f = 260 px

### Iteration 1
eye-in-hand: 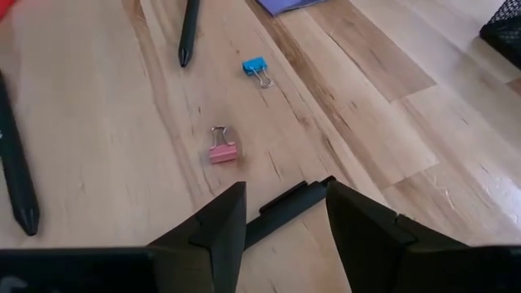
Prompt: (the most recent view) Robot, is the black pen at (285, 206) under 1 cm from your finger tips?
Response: No.


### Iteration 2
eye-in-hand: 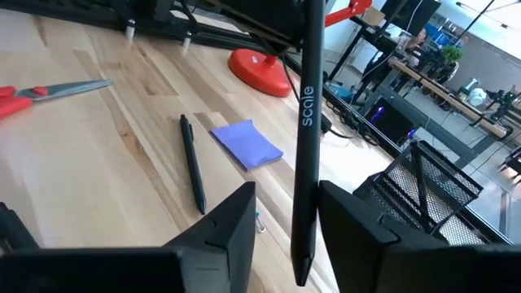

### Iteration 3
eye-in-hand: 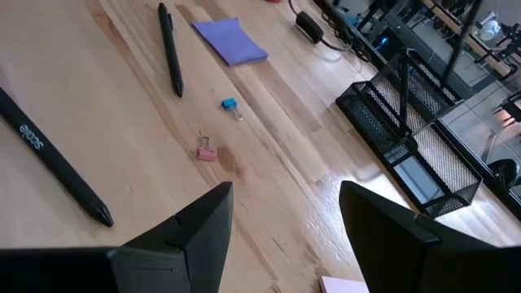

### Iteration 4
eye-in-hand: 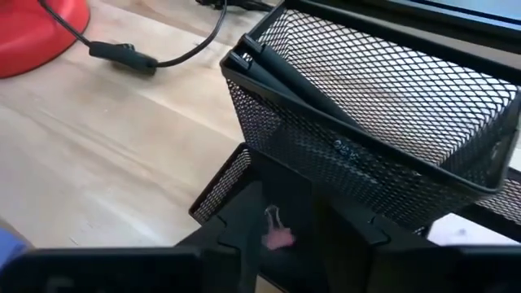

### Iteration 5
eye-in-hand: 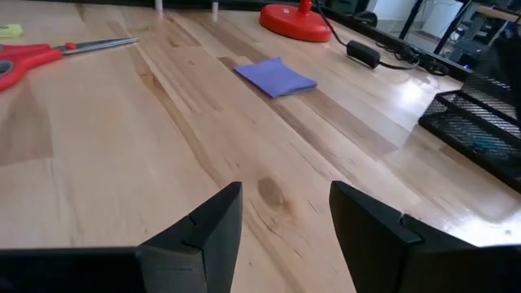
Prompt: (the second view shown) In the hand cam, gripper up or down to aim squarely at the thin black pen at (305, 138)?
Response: up


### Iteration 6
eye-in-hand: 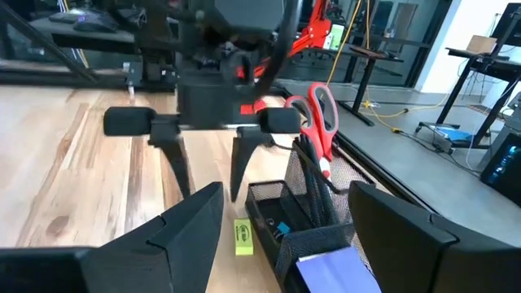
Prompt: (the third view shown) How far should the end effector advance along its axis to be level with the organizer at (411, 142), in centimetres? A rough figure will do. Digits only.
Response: 27

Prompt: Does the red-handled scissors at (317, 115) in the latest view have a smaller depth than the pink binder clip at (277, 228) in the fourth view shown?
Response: No.

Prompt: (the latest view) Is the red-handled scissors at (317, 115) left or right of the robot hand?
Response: right

